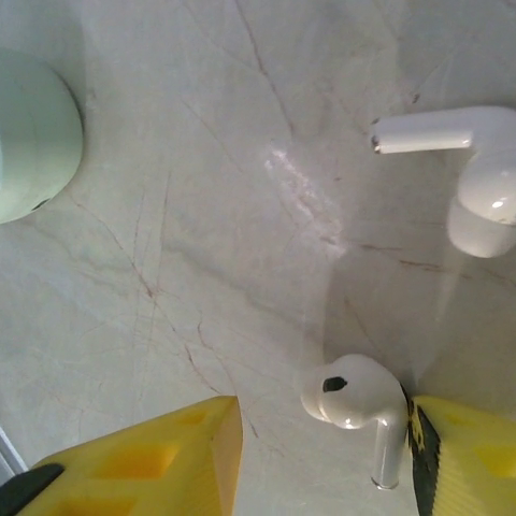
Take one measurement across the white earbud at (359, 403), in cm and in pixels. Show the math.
Actual size ≈ 2.6 cm
Endpoints: (323, 365), (403, 449)
Size in pixels = √((403 − 323)² + (449 − 365)²) = 116 px
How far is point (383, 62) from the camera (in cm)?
7.6
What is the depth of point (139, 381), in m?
0.140
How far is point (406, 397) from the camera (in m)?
0.094
